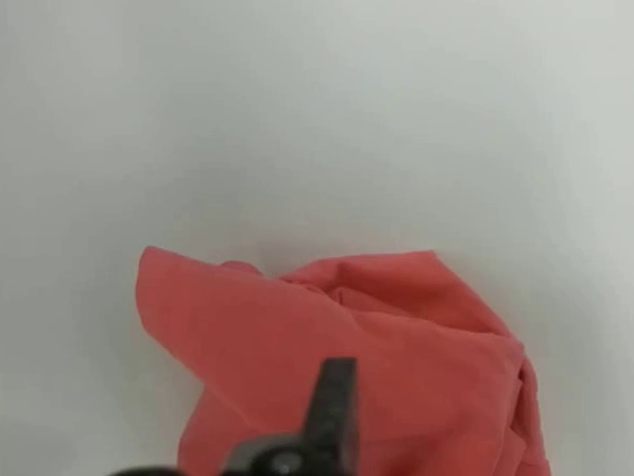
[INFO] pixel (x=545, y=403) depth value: 40.5 cm
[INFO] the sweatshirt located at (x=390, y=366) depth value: 32.0 cm
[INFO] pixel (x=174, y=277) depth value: 34.3 cm
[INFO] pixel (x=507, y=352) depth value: 33.1 cm
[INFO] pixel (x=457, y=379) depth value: 31.7 cm
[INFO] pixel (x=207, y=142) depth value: 37.8 cm
